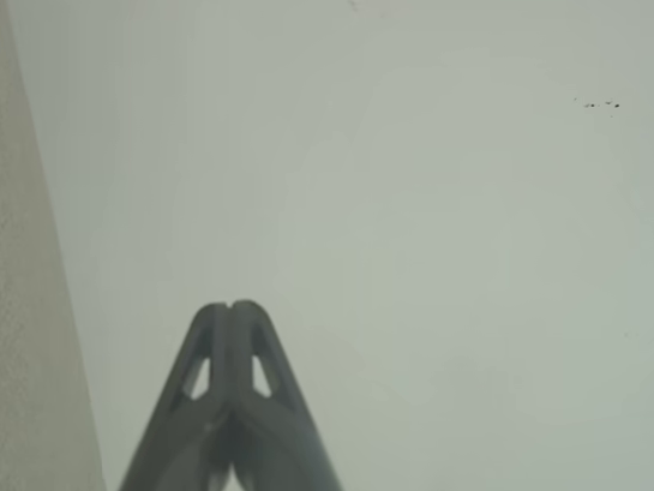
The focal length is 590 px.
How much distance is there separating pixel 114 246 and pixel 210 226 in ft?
0.373

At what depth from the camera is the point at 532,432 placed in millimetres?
756

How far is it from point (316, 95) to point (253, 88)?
0.200 ft

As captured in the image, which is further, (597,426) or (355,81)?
(597,426)

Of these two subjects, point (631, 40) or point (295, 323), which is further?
point (295, 323)

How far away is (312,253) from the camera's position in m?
0.673

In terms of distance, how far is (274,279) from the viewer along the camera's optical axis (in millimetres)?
683

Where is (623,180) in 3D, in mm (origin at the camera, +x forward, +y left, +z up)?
(655, -305, 66)

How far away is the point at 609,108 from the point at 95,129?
20.13 inches

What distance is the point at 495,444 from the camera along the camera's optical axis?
2.492 ft

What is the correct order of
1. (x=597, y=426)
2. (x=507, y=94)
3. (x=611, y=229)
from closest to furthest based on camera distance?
(x=507, y=94) < (x=611, y=229) < (x=597, y=426)

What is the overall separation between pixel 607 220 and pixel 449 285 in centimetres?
17.9

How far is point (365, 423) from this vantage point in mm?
751

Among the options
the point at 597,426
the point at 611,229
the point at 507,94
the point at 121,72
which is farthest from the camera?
the point at 597,426

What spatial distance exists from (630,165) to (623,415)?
319mm

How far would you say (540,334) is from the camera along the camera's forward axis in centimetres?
73.1

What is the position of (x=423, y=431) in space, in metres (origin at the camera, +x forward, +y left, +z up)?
(0.749, -0.118, -0.236)

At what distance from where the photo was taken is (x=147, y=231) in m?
0.638

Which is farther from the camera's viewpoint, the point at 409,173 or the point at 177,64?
the point at 409,173

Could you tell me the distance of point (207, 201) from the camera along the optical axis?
628 mm

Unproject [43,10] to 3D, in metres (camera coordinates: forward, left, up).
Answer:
(0.518, 0.259, 0.216)

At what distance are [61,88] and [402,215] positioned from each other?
1.228 ft

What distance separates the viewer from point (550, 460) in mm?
775
